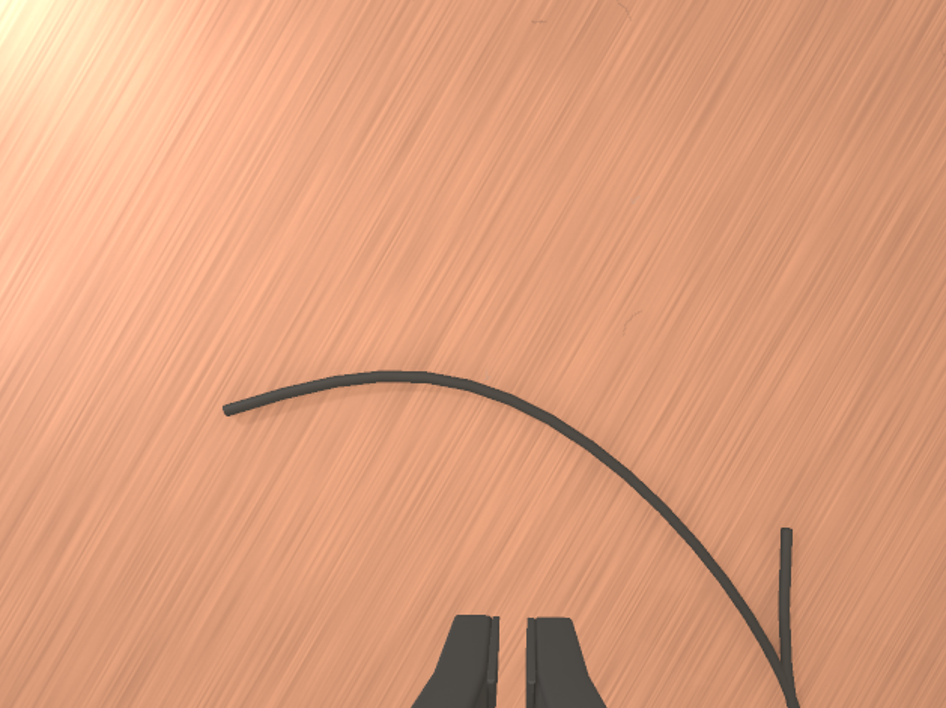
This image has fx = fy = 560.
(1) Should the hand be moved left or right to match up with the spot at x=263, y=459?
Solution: left
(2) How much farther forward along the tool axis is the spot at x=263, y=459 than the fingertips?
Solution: approximately 4.2 cm
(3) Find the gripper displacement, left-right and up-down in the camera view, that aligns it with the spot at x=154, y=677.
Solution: 10.4 cm left and 3.3 cm down
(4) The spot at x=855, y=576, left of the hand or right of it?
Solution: right
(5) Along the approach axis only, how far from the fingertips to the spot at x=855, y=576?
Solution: approximately 5.1 cm
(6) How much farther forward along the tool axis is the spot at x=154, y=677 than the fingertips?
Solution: approximately 2.5 cm
